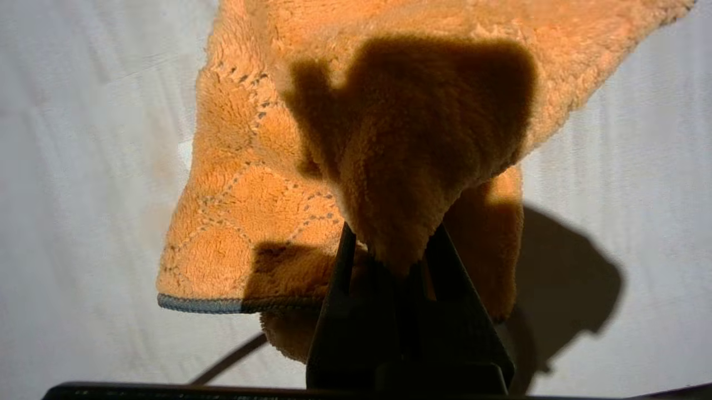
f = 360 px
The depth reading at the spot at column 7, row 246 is 181 mm.
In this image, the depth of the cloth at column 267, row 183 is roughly 154 mm.
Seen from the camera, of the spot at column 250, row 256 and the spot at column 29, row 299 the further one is the spot at column 29, row 299.
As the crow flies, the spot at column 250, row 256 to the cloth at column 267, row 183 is 32 mm.
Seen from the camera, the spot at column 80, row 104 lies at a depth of 165 mm.
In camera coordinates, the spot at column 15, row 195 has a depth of 175 mm.
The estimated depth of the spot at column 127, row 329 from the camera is 190 mm.
